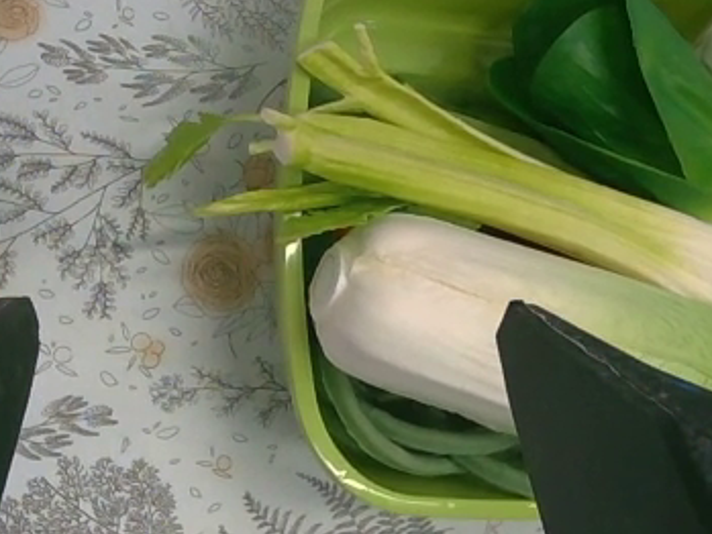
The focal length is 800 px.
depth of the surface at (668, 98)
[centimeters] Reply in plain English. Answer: Measured from the camera, the surface at (668, 98) is 37.5cm away.
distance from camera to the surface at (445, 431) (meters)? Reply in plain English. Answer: The depth of the surface at (445, 431) is 0.357m.
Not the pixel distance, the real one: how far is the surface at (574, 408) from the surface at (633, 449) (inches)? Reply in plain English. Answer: The surface at (574, 408) and the surface at (633, 449) are 0.7in apart.
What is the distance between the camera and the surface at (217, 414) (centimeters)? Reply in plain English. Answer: In this image, the depth of the surface at (217, 414) is roughly 38.9cm.
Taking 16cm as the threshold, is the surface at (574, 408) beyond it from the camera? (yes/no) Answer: no
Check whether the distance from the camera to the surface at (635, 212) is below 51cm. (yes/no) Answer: yes
